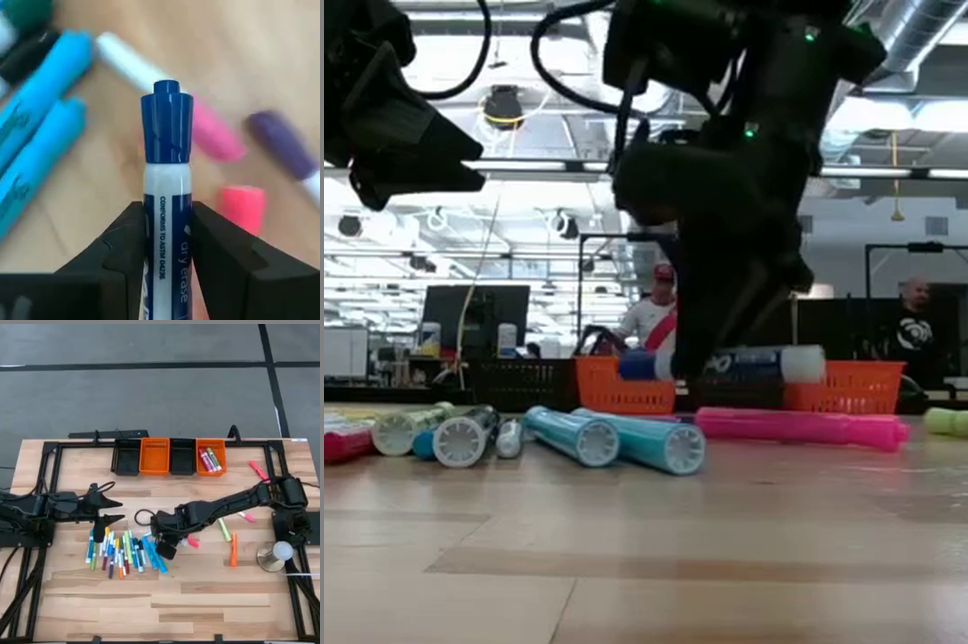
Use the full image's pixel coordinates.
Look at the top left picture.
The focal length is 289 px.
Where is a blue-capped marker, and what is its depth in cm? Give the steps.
Position in the image: (166, 169)
Endpoints: (144, 199), (191, 199)
Size in pixels = 191 - 144 = 47 px
True size ≈ 1.5 cm
Depth = focal length * true size / size in pixels = 289 * 1.5 / 47 = 9.2 cm
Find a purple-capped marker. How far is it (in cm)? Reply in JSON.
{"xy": [316, 178], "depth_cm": 13.2}
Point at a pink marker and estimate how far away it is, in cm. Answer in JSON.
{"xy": [214, 131], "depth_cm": 13.6}
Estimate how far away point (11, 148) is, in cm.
13.7
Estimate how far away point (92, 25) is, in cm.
14.7
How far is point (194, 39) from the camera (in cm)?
14.3
